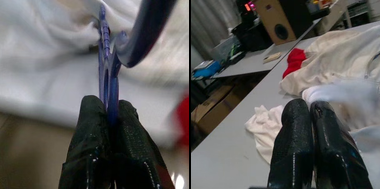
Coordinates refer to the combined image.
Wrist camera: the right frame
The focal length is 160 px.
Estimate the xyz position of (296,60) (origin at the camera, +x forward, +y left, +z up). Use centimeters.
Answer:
(69.8, -4.8, 14.6)

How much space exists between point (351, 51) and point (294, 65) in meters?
0.279

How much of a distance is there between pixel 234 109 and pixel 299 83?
1.105 ft

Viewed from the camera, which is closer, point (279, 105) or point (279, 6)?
point (279, 105)

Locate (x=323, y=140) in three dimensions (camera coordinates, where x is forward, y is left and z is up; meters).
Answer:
(0.061, -0.015, -0.018)

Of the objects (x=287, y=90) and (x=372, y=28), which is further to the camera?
(x=287, y=90)

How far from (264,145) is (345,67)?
1.005 feet

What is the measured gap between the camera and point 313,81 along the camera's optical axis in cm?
46.6

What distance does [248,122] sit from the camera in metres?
0.554

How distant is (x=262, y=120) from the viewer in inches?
19.48

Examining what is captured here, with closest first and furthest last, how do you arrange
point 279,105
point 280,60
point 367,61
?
point 367,61
point 279,105
point 280,60

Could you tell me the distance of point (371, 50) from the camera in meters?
0.428

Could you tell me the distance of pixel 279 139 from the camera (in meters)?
0.066

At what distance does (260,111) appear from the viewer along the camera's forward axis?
559 millimetres

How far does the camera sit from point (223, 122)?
647mm

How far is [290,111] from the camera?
0.263 ft

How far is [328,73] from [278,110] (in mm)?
183
